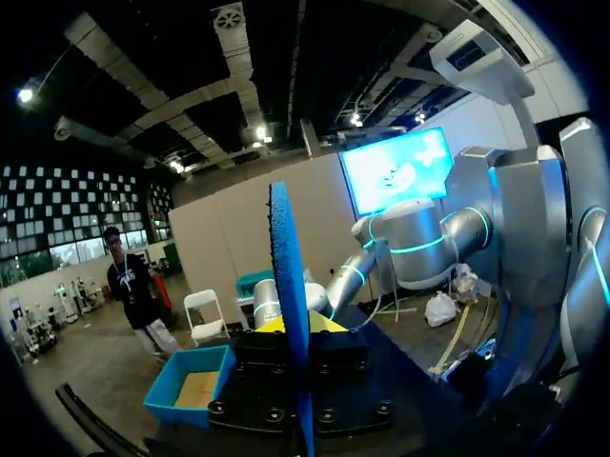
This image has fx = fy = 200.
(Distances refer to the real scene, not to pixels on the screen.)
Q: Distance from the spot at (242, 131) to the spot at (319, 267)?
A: About 557.5 centimetres apart.
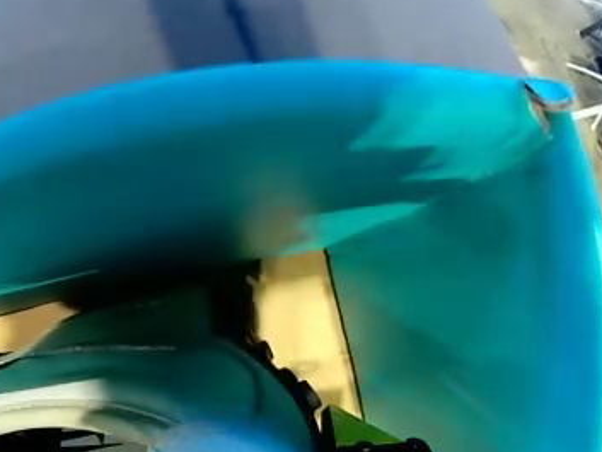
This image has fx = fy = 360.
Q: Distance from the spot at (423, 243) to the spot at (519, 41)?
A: About 204.0 centimetres apart.
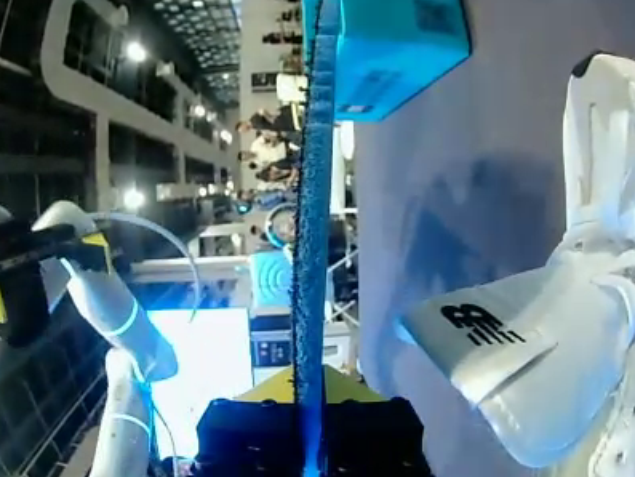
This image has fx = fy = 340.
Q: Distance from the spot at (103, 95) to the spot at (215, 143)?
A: About 293.3 centimetres apart.
